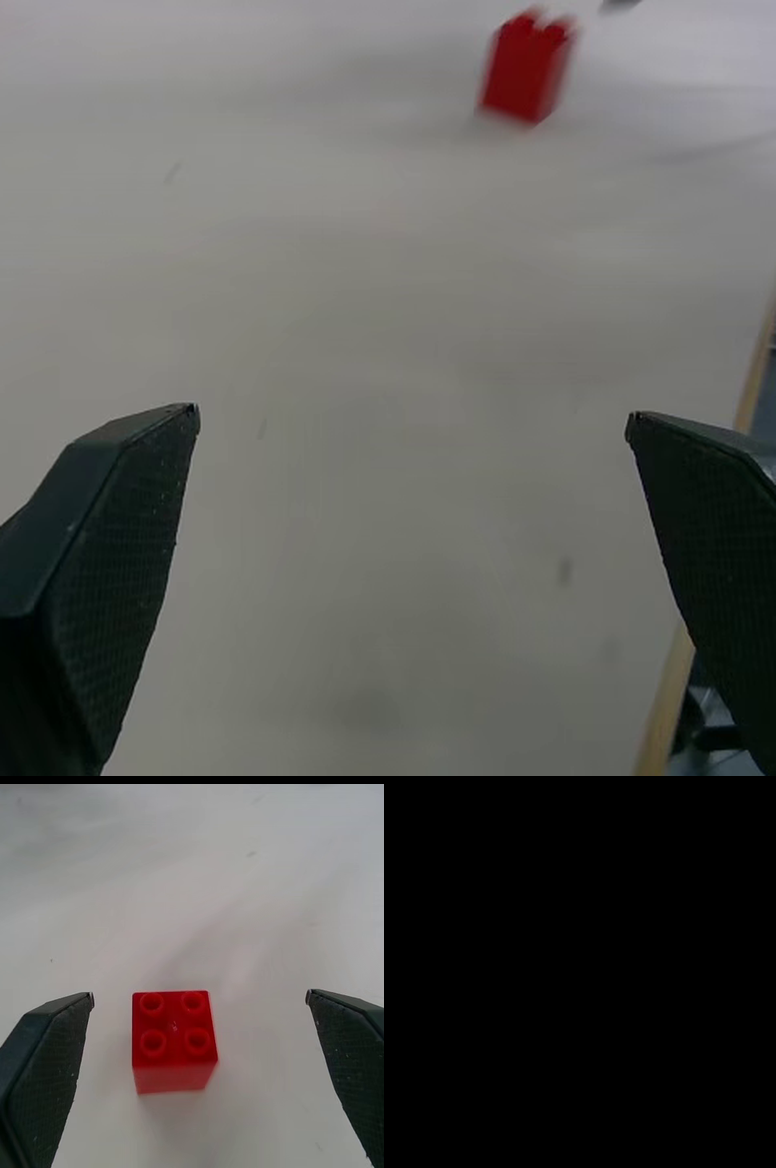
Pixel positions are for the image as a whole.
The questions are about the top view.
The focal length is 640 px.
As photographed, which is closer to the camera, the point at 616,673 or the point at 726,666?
the point at 726,666

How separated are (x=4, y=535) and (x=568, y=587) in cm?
10.7

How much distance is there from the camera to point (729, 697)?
0.074 m

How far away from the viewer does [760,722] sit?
0.069 metres

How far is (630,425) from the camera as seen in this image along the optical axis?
10.6 cm

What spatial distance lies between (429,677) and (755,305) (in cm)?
18.3

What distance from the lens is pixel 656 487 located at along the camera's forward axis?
9.5 centimetres

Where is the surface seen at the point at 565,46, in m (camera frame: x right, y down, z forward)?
(0.087, -0.168, 0.313)

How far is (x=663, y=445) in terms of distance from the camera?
94 mm

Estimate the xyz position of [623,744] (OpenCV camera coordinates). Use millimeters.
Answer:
(42, 64, 115)

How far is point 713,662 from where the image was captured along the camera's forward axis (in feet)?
0.253

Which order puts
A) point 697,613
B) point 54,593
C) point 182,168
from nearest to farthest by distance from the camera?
point 54,593
point 697,613
point 182,168

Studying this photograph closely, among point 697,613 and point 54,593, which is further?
point 697,613

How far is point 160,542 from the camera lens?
82 millimetres

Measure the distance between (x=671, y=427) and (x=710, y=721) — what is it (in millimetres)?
65

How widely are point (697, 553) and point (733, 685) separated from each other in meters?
0.016

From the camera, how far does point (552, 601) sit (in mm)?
131

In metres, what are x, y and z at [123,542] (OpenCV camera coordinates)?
(-0.029, 0.017, 0.070)

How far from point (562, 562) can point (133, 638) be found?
0.302 ft

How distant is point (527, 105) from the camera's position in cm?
31.6

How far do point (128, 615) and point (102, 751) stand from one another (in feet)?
0.045

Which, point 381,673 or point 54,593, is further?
point 381,673

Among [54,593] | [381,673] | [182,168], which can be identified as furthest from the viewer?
[182,168]
